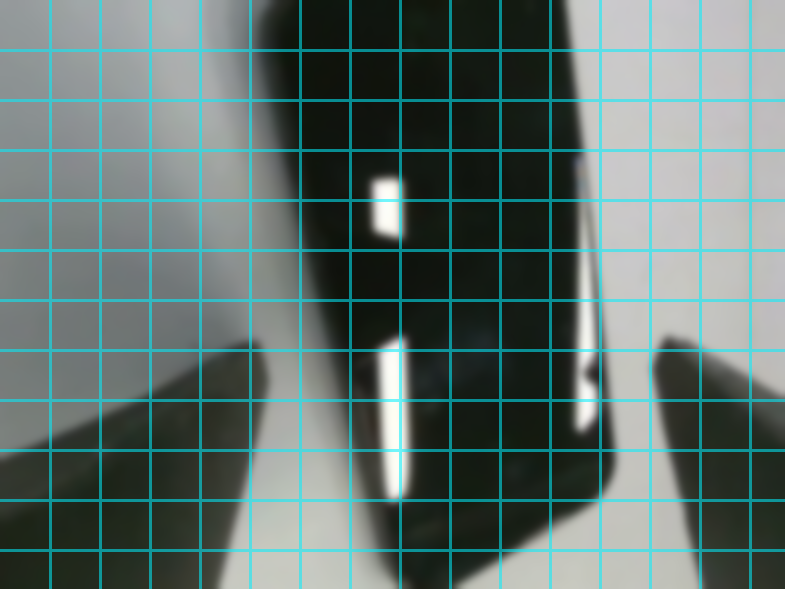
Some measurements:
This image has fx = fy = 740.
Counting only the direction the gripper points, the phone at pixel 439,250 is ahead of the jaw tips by 3 cm.
